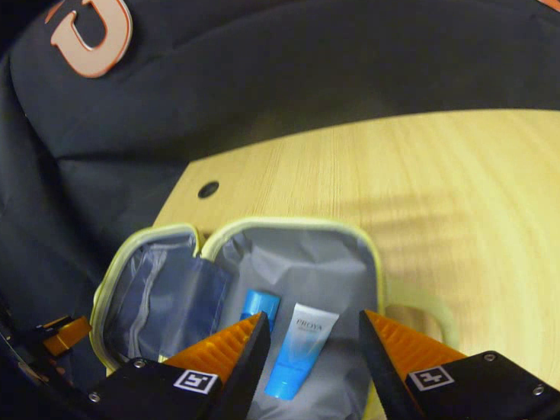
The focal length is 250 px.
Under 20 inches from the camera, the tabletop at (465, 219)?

yes

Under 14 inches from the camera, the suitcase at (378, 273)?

yes

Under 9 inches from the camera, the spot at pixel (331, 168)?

no

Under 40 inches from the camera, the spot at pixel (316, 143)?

yes

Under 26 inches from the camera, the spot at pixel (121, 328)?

yes

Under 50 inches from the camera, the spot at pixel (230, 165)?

yes

